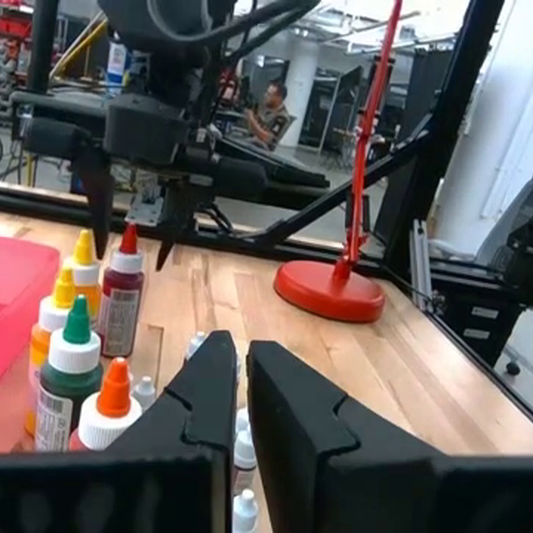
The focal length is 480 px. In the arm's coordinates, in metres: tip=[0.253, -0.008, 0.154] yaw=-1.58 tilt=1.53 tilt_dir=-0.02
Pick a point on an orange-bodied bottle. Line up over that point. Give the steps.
Orange-bodied bottle: pixel (48, 316)
Going straight down, the gripper lands: below the picture
Error right in the picture ≈ -0.087 m
Error up in the picture ≈ 0.161 m
Picture right, in the arm's axes = (cos(yaw), sin(yaw)) = (cos(-1.58), sin(-1.58)) = (-0.009, -1.000)
Picture up, in the arm's axes = (-sin(yaw), cos(yaw)) = (1.000, -0.009)
Move = error right * picture right + error up * picture up = -0.087 * (-0.009, -1.000) + 0.161 * (1.000, -0.009) = (0.162, 0.086) m
Goal = tip + move = (0.253, -0.008) + (0.162, 0.086) = (0.415, 0.078) m
Length of the move = sqrt(0.162^2 + 0.086^2) = 0.183 m
Lined up before moving (within 0.02 m)? 0.183 >= 0.02, so no
